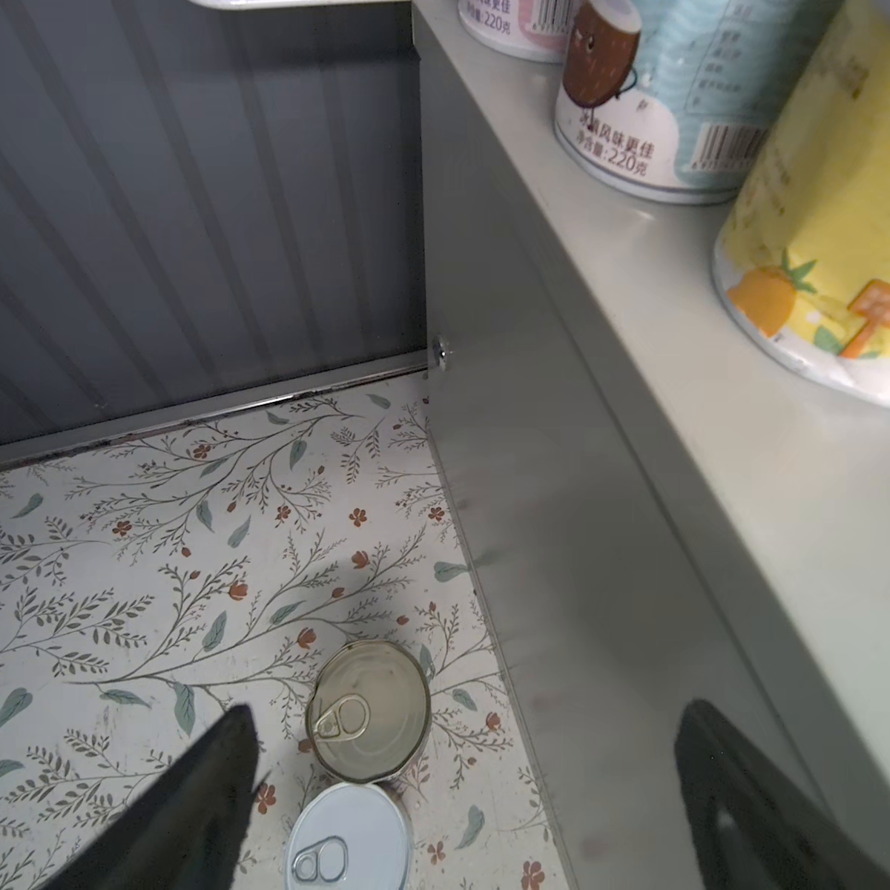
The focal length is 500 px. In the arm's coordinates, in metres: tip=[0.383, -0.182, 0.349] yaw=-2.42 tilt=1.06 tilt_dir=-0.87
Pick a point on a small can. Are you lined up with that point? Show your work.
Small can: pixel (681, 72)
Where the gripper would land if lowered straight down: (446, 791)
Gap right in the image ≈ 0.056 m
Gap up in the image ≈ 0.137 m
Image right, in the arm's axes = (cos(yaw), sin(yaw)) = (cos(-2.42), sin(-2.42)) = (-0.751, -0.661)
Image up, in the arm's axes = (-sin(yaw), cos(yaw)) = (0.661, -0.751)
Move = gap right × image right + gap up × image up = 0.056 × (-0.751, -0.661) + 0.137 × (0.661, -0.751) = (0.049, -0.140) m
Goal = tip + move = (0.383, -0.182) + (0.049, -0.140) = (0.432, -0.322) m
Length of the move = √(0.049² + (-0.140)²) = 0.148 m
Lined up (within 0.02 m)? 0.148 ≥ 0.02, so no
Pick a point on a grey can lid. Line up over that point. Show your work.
Grey can lid: pixel (350, 839)
Where the gripper would land if lowered straight down: (446, 791)
Gap right in the image ≈ -0.060 m
Gap up in the image ≈ -0.024 m
Image right, in the arm's axes = (cos(yaw), sin(yaw)) = (cos(-2.42), sin(-2.42)) = (-0.751, -0.661)
Image up, in the arm's axes = (-sin(yaw), cos(yaw)) = (0.661, -0.751)
Move = gap right × image right + gap up × image up = -0.060 × (-0.751, -0.661) + (-0.024) × (0.661, -0.751) = (0.029, 0.058) m
Goal = tip + move = (0.383, -0.182) + (0.029, 0.058) = (0.412, -0.124) m
Length of the move = √(0.029² + 0.058²) = 0.065 m
Lined up before the move (within 0.02 m)? 0.065 ≥ 0.02, so no
